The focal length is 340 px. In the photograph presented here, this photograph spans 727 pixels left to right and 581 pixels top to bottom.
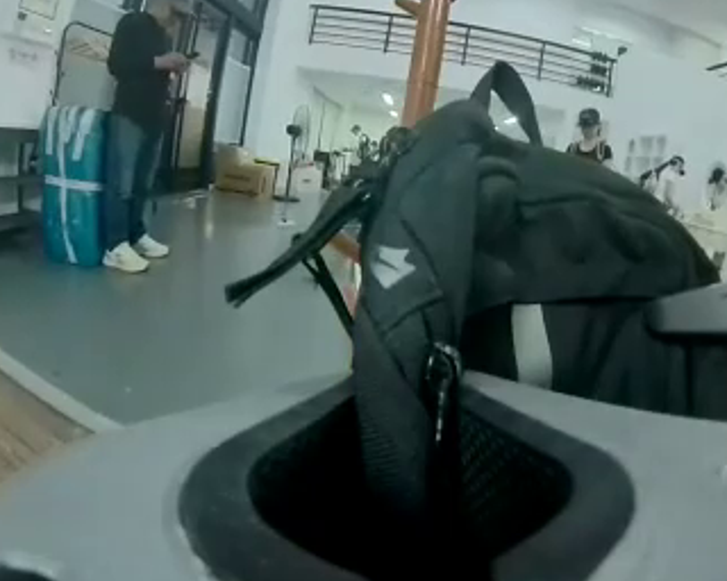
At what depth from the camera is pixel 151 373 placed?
1.219 metres

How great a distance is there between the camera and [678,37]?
3.265 m

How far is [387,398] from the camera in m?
0.099

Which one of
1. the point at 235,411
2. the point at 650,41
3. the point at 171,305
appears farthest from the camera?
the point at 650,41

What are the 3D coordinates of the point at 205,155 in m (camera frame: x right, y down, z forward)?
(-2.129, -1.694, 4.122)

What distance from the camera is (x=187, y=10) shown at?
4.725 ft

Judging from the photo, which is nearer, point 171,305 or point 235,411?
point 235,411

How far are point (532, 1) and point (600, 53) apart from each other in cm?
143.3

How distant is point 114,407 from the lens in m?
1.017

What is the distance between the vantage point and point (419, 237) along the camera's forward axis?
10.1 cm

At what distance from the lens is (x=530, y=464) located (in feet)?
0.229

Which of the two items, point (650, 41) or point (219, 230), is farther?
point (650, 41)

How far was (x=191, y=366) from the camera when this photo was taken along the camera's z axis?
1.313m

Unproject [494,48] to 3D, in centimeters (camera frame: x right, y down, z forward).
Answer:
(209.3, -383.8, 436.0)

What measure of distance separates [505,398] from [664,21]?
24.083 ft

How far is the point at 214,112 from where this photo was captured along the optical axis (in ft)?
12.836

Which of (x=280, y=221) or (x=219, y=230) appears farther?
(x=280, y=221)

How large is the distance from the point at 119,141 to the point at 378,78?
177.95 inches

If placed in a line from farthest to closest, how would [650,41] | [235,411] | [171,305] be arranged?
[650,41], [171,305], [235,411]

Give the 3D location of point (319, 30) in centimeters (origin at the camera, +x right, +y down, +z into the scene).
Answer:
(-87.8, -442.4, 483.3)

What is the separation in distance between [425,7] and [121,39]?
2.006 metres

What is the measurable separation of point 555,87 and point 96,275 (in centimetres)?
620.7

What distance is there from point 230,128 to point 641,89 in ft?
19.941
